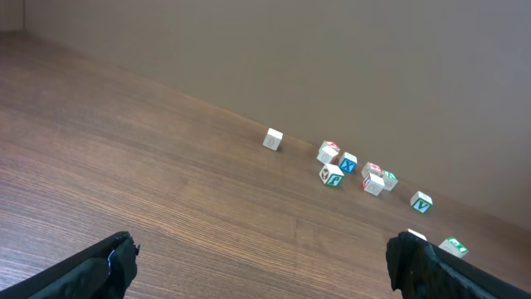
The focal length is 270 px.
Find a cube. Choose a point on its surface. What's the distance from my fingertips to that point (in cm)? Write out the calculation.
Where the fingertips would meet: at (264, 245), depth ≈ 9.5 cm
Cube: at (330, 174), depth ≈ 49.9 cm
Forward = object depth - fingertip depth = 49.9 - 9.5 = 40.4 cm
Right of the fingertips ≈ 11.8 cm
Down from the fingertips ≈ 1.1 cm
Straight-line distance = √(forward² + right² + down²) = √(40.4² + 11.8² + 1.1²) = 42.1 cm
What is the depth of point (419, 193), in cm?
57.6
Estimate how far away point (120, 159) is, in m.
0.357
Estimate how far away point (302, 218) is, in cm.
40.2
